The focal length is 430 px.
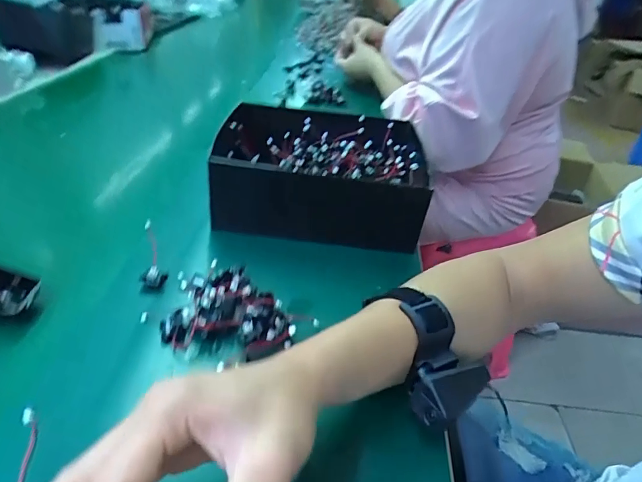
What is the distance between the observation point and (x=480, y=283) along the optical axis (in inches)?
14.32

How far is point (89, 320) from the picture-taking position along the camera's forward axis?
1.16 meters

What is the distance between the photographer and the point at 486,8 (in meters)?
0.59

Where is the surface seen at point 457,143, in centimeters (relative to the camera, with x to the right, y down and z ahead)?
(23.5, -16.9, 74.3)

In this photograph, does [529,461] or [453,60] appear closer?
[529,461]

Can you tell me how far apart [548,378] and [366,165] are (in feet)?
3.20

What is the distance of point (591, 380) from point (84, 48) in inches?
65.06

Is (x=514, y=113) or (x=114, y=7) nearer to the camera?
(x=514, y=113)

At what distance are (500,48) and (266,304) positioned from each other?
1.813ft

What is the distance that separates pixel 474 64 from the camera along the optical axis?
2.184 ft

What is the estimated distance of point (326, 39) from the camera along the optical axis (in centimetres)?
146.3

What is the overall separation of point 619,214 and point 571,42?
0.59 meters

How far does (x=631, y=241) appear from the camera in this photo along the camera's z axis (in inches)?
10.58

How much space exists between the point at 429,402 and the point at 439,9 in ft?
2.15

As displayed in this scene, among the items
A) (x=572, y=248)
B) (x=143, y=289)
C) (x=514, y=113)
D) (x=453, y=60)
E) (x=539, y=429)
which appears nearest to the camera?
(x=572, y=248)

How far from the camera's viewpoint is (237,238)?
47.8cm

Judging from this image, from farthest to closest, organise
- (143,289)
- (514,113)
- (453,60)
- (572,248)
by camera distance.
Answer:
(514,113)
(453,60)
(143,289)
(572,248)

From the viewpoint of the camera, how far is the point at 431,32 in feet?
2.31

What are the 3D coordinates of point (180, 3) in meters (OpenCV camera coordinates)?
(-0.740, -1.248, 2.258)

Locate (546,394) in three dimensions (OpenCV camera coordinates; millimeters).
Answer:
(611, 417, 1168)

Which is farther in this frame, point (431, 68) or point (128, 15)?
point (128, 15)

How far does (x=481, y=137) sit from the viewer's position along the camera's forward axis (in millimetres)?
757

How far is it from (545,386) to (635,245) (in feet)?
3.48
